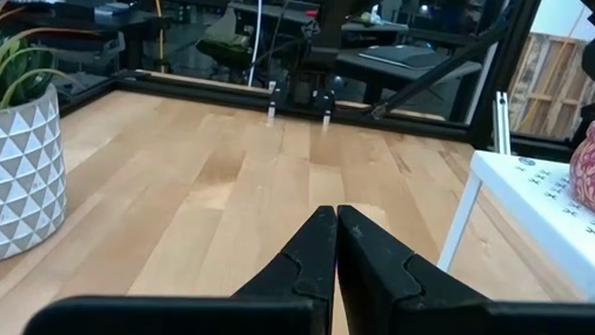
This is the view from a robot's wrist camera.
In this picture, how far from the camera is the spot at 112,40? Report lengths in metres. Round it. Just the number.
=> 2.0
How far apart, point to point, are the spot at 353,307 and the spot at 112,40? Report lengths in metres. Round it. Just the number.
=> 2.3
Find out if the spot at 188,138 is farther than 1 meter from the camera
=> no
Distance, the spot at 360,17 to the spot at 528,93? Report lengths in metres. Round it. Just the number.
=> 2.7
